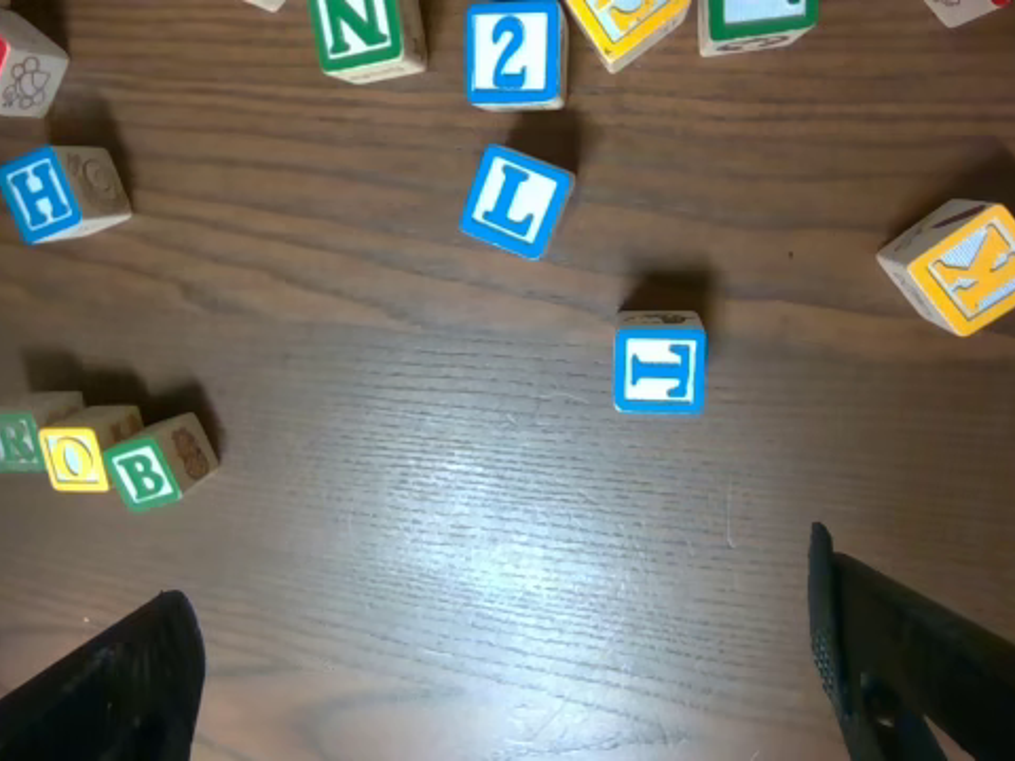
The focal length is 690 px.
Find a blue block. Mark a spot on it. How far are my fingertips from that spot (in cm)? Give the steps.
Where the fingertips would meet: pixel (480, 629), depth ≈ 9.5 cm
Blue block: pixel (519, 193), depth ≈ 22.7 cm
Ahead = object depth - fingertip depth = 22.7 - 9.5 = 13.2 cm
Right of the fingertips ≈ 1.3 cm
Down from the fingertips ≈ -9.6 cm
Distance = √(ahead² + right² + down²) = √(13.2² + 1.3² + (-9.6)²) = 16.4 cm
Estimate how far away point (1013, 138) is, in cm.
22.0
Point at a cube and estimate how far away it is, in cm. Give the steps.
Pixel: (965, 265)
Edges: (930, 216), (1001, 313)
Span in the image = √((1001 - 930)² + (313 - 216)²) = 120 px
Real span ≈ 3.8 cm
Depth = focal length × real span / span in the image = 690 × 3.8 / 120 = 21.9 cm
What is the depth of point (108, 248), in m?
0.298
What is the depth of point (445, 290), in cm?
27.3
